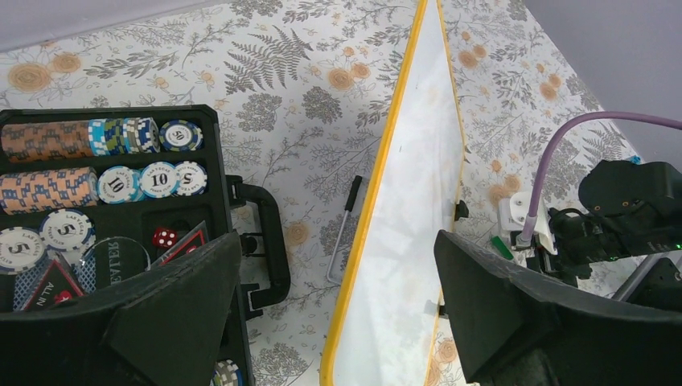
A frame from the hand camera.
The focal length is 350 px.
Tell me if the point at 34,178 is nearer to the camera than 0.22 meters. Nope
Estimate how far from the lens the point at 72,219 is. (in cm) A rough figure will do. 32
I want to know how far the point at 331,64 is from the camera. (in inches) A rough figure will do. 21
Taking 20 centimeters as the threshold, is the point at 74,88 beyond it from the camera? Yep
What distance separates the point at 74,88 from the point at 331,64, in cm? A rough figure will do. 34
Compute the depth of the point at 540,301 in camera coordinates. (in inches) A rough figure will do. 3
